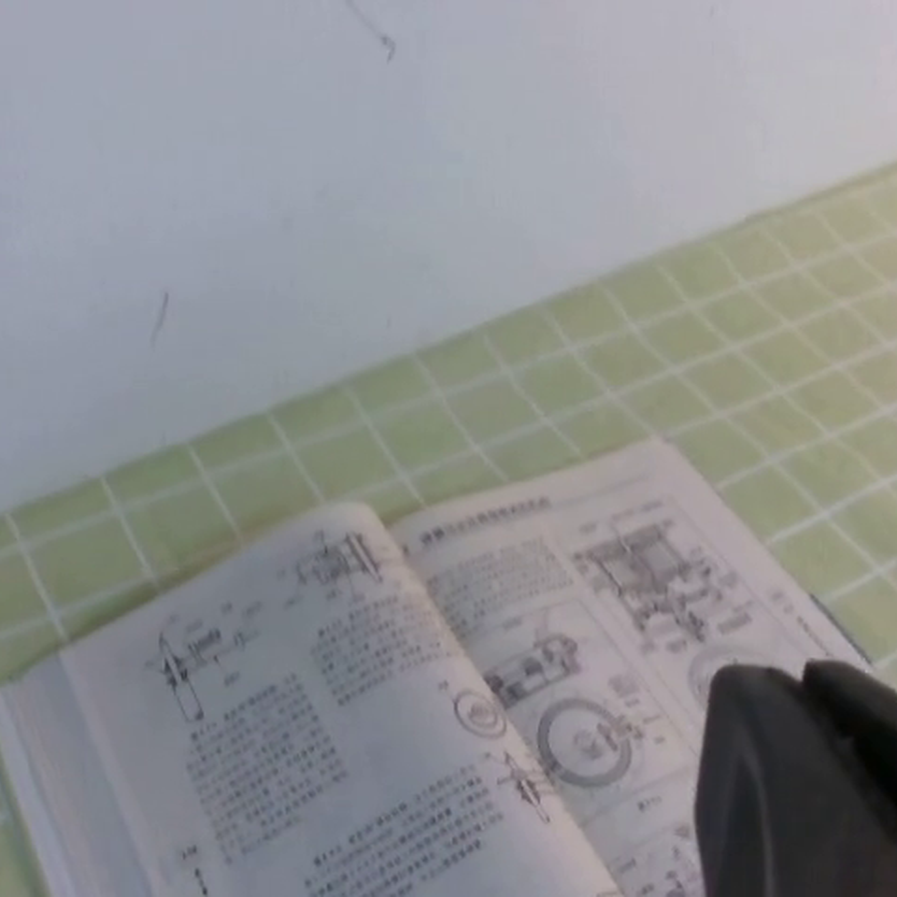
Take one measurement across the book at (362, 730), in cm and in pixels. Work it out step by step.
Physical size: about 40.1 cm
Opposite edges: (14, 801), (842, 633)
Apparent size = sqrt((842 - 14)^2 + (801 - 633)^2) = 845 px
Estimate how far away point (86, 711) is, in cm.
49.4
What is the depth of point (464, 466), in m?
0.635
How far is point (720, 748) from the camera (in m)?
0.109
